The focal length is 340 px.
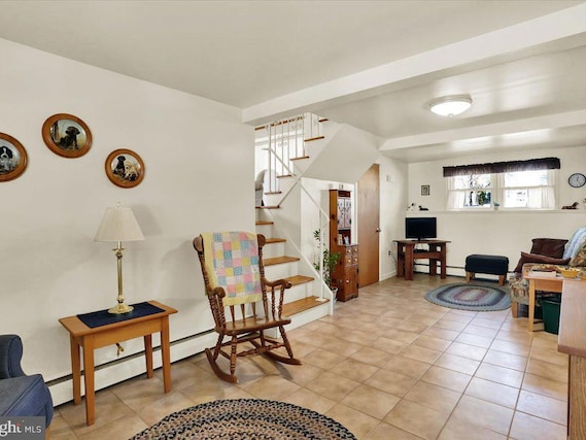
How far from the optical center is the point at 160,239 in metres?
2.91

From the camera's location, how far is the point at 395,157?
20.5ft

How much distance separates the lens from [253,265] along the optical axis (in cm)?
312

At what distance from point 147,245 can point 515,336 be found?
3657 mm

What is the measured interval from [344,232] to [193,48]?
3422 millimetres

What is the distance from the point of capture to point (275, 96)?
3120mm

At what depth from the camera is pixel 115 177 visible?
264 cm

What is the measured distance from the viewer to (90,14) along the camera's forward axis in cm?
186

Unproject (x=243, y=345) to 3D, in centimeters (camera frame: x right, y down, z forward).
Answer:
(-48, 123, 331)

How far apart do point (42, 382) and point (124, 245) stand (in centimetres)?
120

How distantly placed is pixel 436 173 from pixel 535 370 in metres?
4.63

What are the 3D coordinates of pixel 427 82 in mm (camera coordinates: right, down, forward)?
(1087, -1101, 2674)

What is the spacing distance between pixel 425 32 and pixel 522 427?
7.96ft

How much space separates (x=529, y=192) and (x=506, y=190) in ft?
1.17

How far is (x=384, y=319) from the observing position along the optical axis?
396 centimetres

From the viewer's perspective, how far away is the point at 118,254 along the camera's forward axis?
243 cm

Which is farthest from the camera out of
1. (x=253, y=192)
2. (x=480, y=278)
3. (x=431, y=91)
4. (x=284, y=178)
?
(x=480, y=278)

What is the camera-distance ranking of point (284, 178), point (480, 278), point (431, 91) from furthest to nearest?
point (480, 278), point (284, 178), point (431, 91)

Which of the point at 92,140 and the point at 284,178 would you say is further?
the point at 284,178

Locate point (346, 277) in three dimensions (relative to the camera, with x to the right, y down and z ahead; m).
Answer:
(0.77, 0.82, 4.77)

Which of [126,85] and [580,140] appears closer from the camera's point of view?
[126,85]

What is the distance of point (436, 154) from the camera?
232 inches
